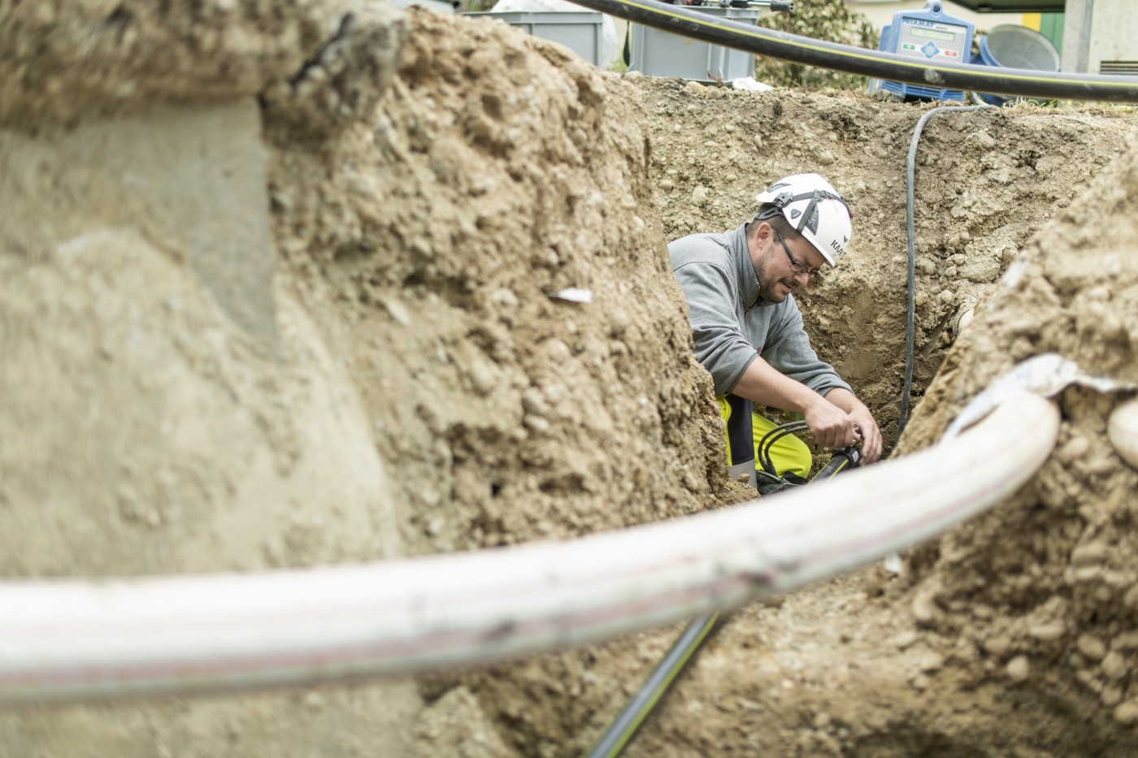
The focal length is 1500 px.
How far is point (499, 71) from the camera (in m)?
2.866
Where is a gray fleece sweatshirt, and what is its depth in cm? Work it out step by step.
Position in the image: (741, 315)
Edge pixels: (677, 240), (821, 393)
Size in the image = √((821 - 677)² + (393 - 240)²) = 210 px
Actual size ≈ 60.3 cm
Distance = focal length · actual size / size in the image = 1500 · 60.3 / 210 = 430.7 cm
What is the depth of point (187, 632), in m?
2.133
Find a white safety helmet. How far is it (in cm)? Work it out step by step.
Position in the image: (810, 212)
Edge pixels: (771, 184), (849, 241)
Size in the image = √((849 - 771)² + (241 - 184)²) = 97 px
Actual size ≈ 28.0 cm
Distance = focal length · actual size / size in the image = 1500 · 28.0 / 97 = 433.0 cm
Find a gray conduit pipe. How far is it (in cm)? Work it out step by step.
Position in the image: (914, 256)
Edge pixels: (893, 444), (935, 110)
Size in the image = √((935 - 893)² + (444 - 110)²) = 337 px
Actual size ≈ 111.0 cm
Distance = focal length · actual size / size in the image = 1500 · 111.0 / 337 = 494.1 cm
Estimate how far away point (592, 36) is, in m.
4.999
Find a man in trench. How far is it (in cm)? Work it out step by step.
Position in the image: (773, 324)
Edge pixels: (759, 195), (791, 482)
Size in the image = √((791 - 759)² + (482 - 195)²) = 289 px
Actual size ≈ 84.0 cm
Distance = focal length · actual size / size in the image = 1500 · 84.0 / 289 = 436.0 cm
